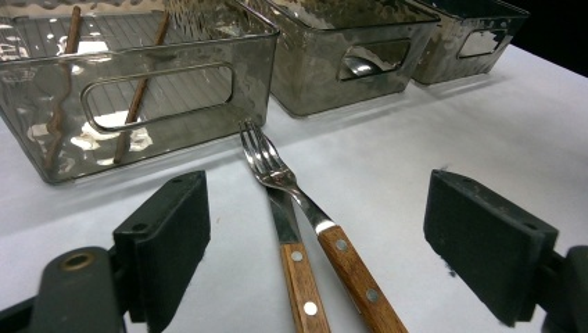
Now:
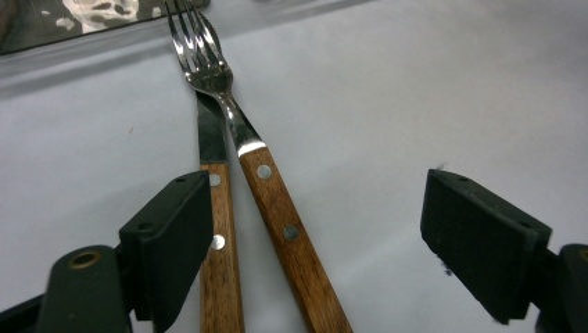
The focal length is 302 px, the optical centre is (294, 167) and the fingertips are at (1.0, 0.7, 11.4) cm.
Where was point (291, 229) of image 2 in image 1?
[372, 292]
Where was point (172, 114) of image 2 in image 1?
[249, 206]
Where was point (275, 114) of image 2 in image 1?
[330, 202]
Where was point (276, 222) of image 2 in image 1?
[359, 287]
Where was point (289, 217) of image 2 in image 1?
[368, 282]
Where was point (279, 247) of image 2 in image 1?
[365, 309]
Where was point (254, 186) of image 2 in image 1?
[335, 257]
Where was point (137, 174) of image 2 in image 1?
[228, 256]
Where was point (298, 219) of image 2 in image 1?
[375, 283]
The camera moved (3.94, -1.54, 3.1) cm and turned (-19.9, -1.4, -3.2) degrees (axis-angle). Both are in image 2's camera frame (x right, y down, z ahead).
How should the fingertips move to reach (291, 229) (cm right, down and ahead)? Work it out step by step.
Match in image 1: (372, 292)
Lens distortion: small
Corrected for the turn = (372, 292) rotated by (19.9, 1.4, 3.2) degrees = (370, 185)
Shift in x = 370 - 291 = 79 px
Pixels from centre = 370 - 294 = 76 px
Depth = (focal length · move right - pixels from centre · move ahead) / shift = (302 · 3.94 - 76 · 3.1) / 79 = (1189.88 - 235.6) / 79 = 954.28 / 79 = 12.1 cm
Right of the camera = (x - centre x) · depth / focal length = (291 - 294) · 12.1 / 302 = -0.1 cm
Down from the camera = (y - centre y) · depth / focal length = (229 - 167) · 12.1 / 302 = 2.5 cm
From the fingertips = (right, down, depth) - fingertips = (-0.1, 2.5, 12.1) - (1.0, 0.7, 11.4) = (-1.1, 1.8, 0.7) cm
Would closing now pinch that exact spot? no
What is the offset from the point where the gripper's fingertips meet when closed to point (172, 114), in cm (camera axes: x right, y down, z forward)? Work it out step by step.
Match in image 1: (249, 206)
Lens distortion: small
Corrected for the turn = (249, 206) rotated by (19.9, 1.4, 3.2) degrees = (257, 97)
Shift in x = 257 - 172 = 85 px
Pixels from centre = 257 - 294 = -37 px
Depth = (focal length · move right - pixels from centre · move ahead) / shift = (302 · 3.94 - (-37) · 3.1) / 85 = (1189.88 - (-114.7)) / 85 = 1304.58 / 85 = 15.3 cm
Right of the camera = (x - centre x) · depth / focal length = (172 - 294) · 15.3 / 302 = -6.2 cm
Down from the camera = (y - centre y) · depth / focal length = (114 - 167) · 15.3 / 302 = -2.7 cm
From the fingertips = (right, down, depth) - fingertips = (-6.2, -2.7, 15.3) - (1.0, 0.7, 11.4) = (-7.2, -3.4, 3.9) cm
Would closing now pinch that exact spot? no
